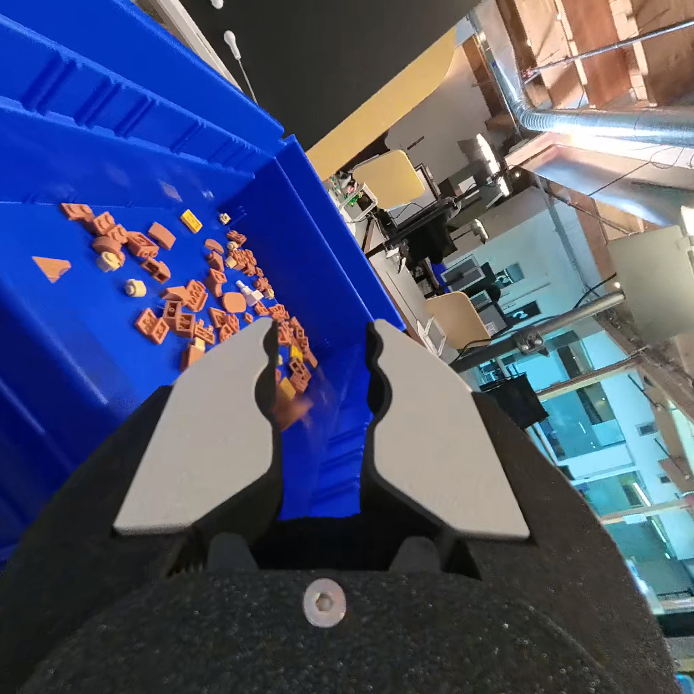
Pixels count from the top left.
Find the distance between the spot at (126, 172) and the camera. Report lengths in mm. 199
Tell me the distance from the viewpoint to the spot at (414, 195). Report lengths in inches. 67.7
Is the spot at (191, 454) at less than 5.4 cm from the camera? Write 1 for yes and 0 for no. 0
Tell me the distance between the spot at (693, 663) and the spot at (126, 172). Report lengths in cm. 728.3
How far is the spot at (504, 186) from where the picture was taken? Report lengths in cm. 143.8
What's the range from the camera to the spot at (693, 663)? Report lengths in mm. 4682
